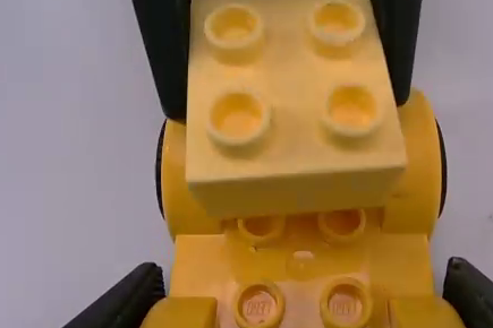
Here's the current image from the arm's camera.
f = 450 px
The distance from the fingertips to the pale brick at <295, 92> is 4.6 centimetres.
